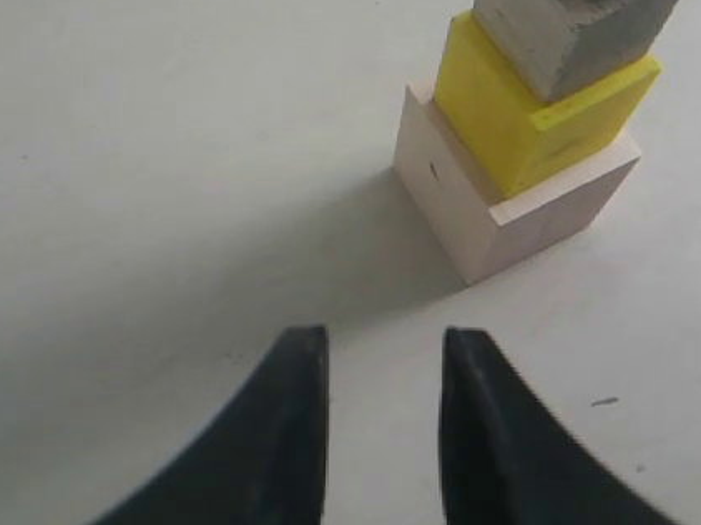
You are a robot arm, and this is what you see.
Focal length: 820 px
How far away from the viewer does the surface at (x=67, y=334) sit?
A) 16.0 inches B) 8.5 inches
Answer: A) 16.0 inches
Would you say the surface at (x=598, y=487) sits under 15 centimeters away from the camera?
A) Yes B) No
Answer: A) Yes
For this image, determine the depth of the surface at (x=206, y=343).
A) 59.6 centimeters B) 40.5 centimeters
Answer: B) 40.5 centimeters
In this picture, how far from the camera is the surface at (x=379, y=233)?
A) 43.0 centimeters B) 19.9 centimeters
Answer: A) 43.0 centimeters
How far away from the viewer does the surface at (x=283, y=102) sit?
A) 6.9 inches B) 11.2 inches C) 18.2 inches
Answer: C) 18.2 inches
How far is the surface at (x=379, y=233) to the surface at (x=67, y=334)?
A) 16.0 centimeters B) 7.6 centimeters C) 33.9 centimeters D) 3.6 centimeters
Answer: A) 16.0 centimeters
